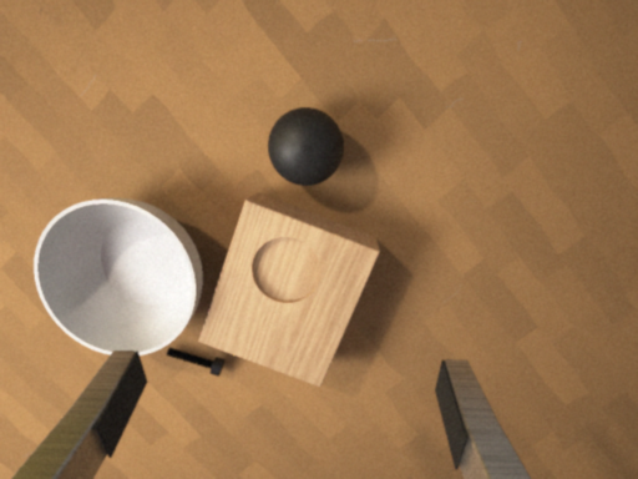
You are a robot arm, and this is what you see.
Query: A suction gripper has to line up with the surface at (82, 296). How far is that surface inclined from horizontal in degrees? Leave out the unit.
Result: 61
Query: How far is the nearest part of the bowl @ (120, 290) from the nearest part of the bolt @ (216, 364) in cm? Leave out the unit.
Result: 2.3
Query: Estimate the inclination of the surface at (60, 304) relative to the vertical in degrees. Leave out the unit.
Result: 5
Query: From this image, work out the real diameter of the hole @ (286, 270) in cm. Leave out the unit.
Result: 3.7
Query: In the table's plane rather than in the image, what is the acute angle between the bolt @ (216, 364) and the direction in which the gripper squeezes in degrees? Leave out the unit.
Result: 16
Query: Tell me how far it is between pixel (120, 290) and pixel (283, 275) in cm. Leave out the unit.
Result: 10.9
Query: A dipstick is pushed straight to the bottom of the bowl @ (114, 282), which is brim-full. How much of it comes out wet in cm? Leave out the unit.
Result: 3.3
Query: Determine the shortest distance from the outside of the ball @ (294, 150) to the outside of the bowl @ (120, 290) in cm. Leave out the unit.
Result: 5.9
